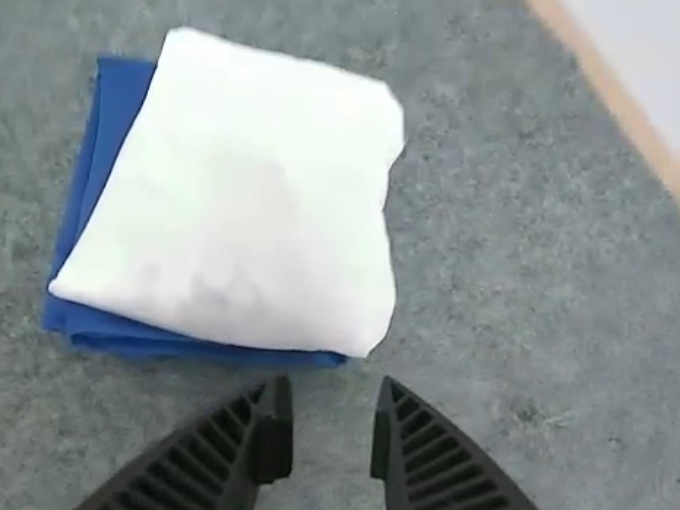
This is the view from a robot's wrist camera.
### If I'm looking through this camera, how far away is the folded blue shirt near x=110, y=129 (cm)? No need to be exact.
29

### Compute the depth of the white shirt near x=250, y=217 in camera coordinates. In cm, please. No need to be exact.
28

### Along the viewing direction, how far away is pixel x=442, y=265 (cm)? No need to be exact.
34

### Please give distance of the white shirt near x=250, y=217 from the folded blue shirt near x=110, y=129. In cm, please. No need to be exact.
8

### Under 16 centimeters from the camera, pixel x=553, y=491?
No.

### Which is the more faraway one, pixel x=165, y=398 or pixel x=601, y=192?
pixel x=601, y=192

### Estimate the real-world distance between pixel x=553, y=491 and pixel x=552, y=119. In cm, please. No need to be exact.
21

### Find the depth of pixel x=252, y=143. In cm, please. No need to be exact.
29

